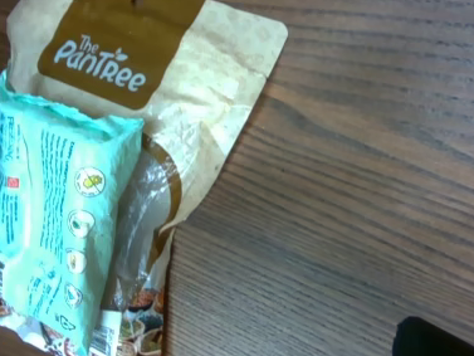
forward gap from fingertips along the gripper's axis to the snack bag at pixel (132, 49) ... 13.7 cm
finger-to-pale green packet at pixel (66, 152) gap ... 10.4 cm
the snack bag at pixel (132, 49) offset left or right of the fingertips ... left by 3.4 cm
